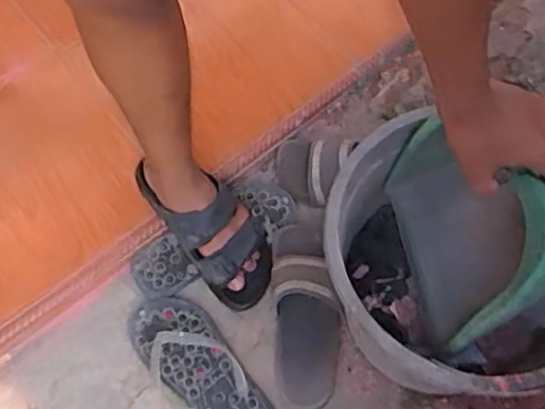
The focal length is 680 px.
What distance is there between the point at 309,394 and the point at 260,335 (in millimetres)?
132

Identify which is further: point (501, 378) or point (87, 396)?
point (87, 396)

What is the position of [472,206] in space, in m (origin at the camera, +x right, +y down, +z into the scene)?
(0.211, 0.001, 0.716)

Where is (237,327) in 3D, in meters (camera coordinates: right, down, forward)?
(-0.053, 0.183, 1.039)

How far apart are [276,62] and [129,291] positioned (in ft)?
1.562

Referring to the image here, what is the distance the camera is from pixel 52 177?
1.118 metres

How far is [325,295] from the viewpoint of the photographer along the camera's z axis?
99.9 centimetres

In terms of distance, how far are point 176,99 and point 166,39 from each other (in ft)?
0.375

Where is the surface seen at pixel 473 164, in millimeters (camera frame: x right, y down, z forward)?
(186, -38, 624)

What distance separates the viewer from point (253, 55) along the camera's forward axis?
3.964ft

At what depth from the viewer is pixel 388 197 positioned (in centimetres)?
94.1

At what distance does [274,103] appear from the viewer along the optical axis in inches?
45.93

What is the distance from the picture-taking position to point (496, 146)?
23.21 inches

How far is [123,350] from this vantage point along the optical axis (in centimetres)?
103.3

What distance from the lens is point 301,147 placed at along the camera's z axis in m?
1.131

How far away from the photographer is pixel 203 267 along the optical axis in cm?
104.3

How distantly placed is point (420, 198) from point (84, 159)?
590mm

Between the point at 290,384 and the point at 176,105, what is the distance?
41.7 centimetres

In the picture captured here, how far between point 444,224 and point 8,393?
0.687m

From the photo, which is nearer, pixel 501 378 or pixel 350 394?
pixel 501 378

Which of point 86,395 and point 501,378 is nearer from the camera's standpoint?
point 501,378
